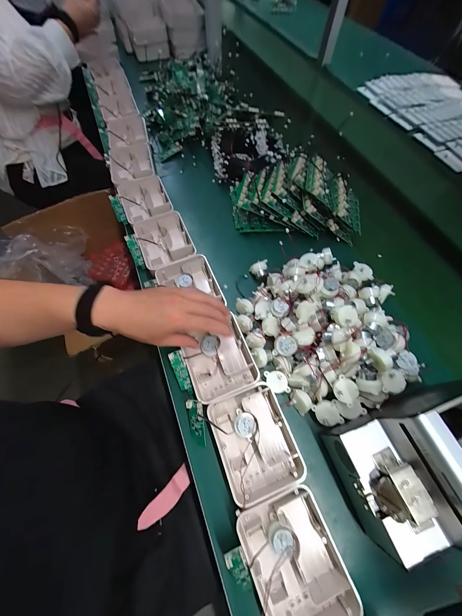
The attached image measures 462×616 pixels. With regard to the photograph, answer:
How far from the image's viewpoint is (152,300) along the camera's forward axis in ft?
1.02

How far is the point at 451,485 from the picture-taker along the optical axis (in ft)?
0.72

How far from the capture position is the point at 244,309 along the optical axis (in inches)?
16.39

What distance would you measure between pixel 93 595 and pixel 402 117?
3.874ft

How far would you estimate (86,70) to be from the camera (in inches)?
32.93

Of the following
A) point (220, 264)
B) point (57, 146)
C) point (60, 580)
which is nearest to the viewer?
point (60, 580)

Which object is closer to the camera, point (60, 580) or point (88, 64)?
point (60, 580)

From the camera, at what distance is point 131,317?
30.0 centimetres

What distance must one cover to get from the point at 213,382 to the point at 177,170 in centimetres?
54.6

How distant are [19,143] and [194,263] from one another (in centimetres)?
78.5

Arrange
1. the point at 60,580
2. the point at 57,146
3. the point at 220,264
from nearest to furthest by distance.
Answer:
1. the point at 60,580
2. the point at 220,264
3. the point at 57,146

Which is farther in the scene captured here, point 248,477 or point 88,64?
point 88,64

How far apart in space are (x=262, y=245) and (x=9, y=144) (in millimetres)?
862

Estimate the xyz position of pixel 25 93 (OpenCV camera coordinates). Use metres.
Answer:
(-0.554, -0.579, 0.640)

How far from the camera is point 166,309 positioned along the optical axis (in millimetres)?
309

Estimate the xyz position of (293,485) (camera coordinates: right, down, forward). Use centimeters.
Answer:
(7.8, 22.0, 29.5)

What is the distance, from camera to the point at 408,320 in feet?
2.15

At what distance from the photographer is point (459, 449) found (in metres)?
0.22

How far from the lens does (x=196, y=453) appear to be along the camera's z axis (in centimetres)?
34.9

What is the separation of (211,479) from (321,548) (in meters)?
0.18

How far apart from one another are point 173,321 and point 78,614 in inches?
11.64

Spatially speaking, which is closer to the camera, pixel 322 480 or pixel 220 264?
pixel 322 480

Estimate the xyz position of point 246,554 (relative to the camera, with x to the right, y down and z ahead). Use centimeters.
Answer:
(1.8, 27.9, 26.9)
